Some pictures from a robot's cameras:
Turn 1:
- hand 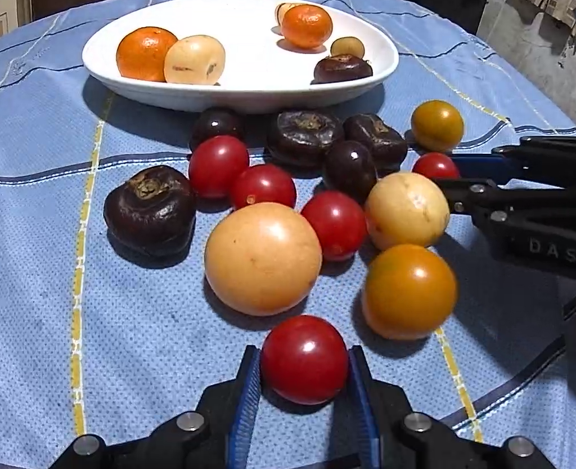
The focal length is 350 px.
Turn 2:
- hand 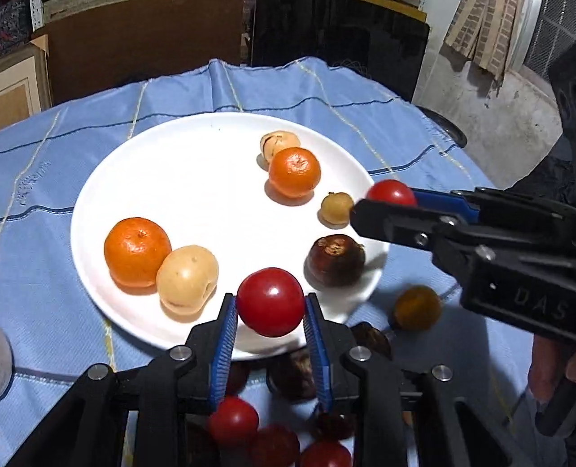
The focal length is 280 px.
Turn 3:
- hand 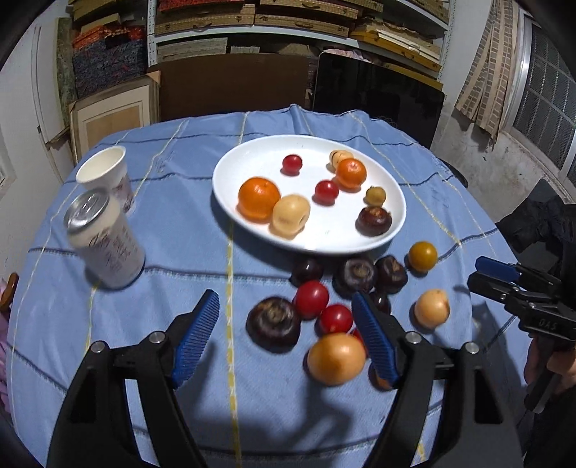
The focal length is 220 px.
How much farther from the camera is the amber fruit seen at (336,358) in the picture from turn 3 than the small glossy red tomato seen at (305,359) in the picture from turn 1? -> 3.6 cm
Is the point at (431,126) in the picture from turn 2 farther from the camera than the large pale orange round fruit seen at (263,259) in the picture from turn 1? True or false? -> true
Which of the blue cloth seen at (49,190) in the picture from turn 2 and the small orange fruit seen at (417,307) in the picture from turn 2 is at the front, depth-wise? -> the small orange fruit
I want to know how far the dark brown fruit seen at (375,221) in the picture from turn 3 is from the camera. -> about 23.7 cm
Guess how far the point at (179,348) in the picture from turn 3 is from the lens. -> about 6.7 cm
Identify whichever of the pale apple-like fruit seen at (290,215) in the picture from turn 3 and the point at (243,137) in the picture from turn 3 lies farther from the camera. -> the point at (243,137) in the picture from turn 3
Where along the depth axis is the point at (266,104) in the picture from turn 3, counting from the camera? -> about 108.8 cm
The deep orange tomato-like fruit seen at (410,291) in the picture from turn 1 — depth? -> about 11.9 cm
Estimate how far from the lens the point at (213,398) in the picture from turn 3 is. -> about 13.4 cm
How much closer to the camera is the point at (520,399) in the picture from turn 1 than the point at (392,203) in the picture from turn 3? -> 15.4 cm
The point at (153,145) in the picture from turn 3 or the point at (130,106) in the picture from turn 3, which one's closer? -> the point at (153,145) in the picture from turn 3
